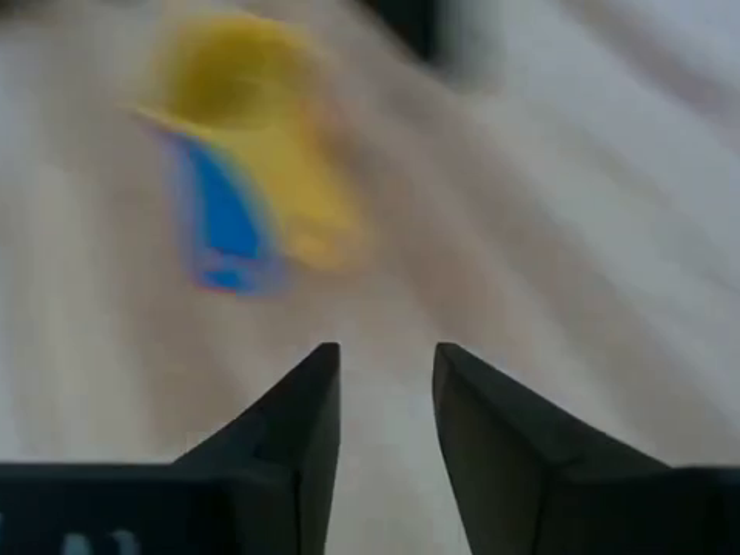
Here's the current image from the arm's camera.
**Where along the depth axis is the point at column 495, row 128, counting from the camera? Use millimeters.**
Approx. 276mm

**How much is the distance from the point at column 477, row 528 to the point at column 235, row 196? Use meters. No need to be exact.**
Approx. 0.17m

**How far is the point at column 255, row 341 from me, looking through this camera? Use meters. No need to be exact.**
Approx. 0.23m

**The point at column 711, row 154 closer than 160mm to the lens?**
No

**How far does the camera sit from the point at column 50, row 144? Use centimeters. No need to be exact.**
Approx. 31cm

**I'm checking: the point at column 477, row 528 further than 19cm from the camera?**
No

